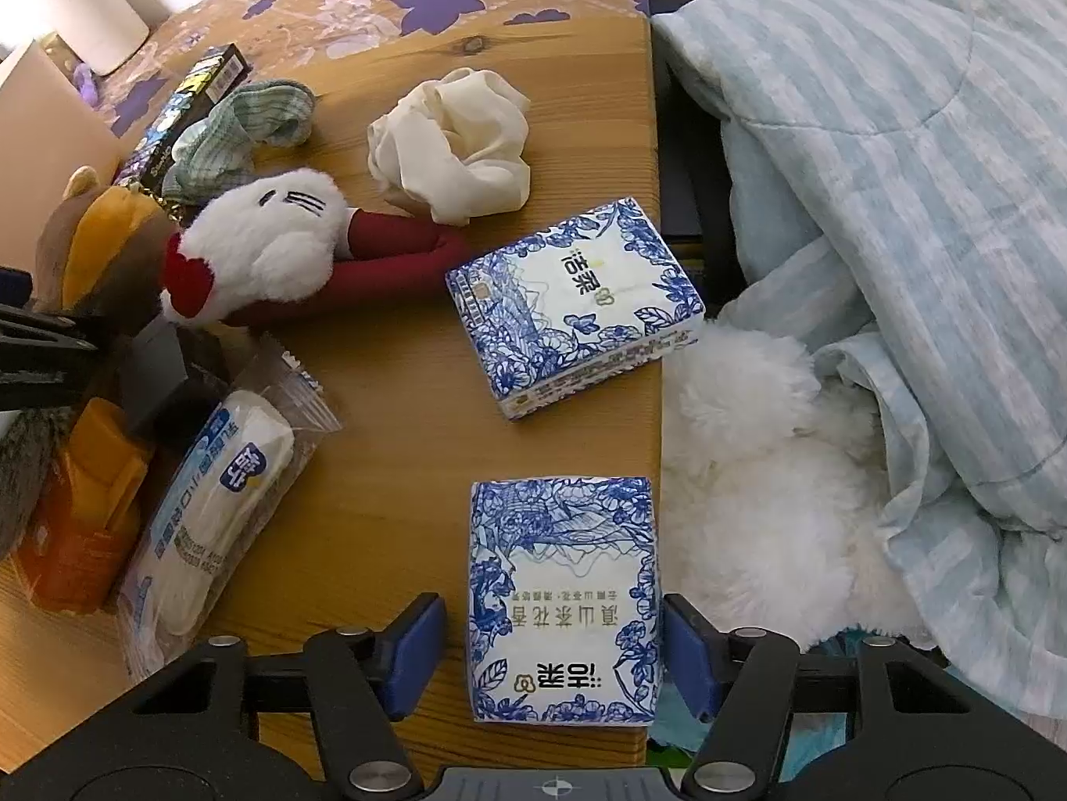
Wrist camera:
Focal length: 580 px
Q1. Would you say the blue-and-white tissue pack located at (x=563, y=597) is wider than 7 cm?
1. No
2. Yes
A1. 1

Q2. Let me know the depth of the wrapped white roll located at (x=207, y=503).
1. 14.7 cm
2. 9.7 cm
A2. 1

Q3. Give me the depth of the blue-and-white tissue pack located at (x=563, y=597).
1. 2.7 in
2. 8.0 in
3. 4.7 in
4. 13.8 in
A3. 3

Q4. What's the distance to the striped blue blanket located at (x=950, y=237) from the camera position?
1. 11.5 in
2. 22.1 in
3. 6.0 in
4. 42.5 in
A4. 3

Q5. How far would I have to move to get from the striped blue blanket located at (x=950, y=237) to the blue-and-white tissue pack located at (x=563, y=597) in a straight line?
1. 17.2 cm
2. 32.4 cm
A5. 1

